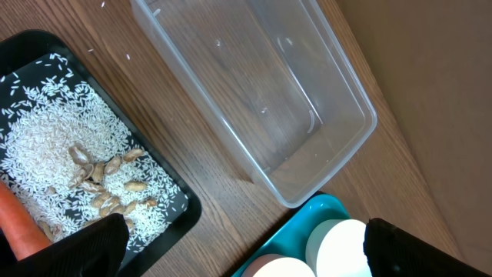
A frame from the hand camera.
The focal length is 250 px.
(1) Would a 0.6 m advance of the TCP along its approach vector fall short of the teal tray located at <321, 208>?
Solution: no
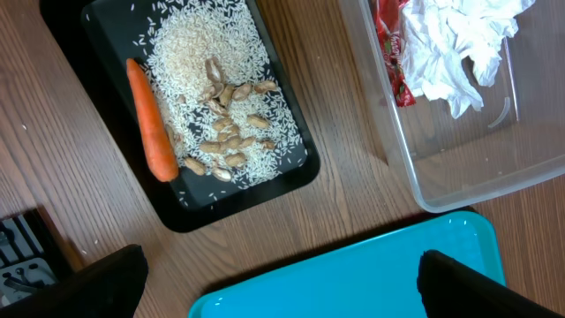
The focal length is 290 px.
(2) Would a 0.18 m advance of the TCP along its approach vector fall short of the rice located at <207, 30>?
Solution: yes
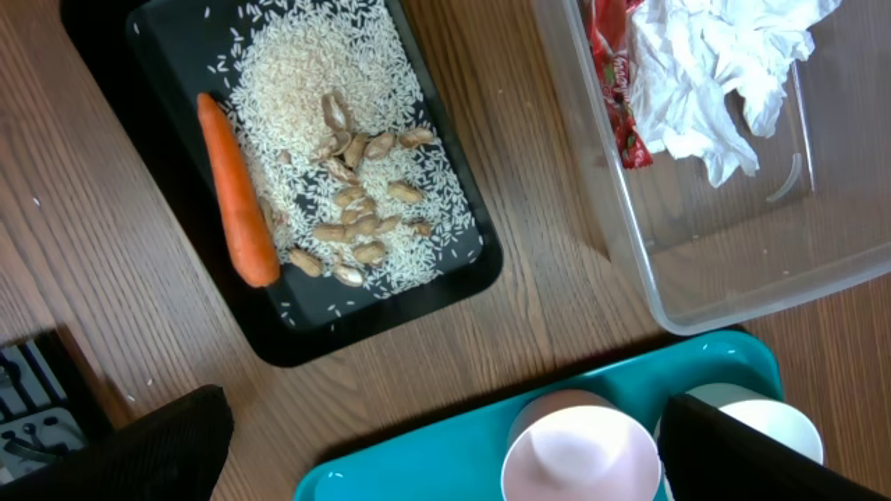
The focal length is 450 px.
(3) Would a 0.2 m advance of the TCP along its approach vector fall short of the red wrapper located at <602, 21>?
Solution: yes
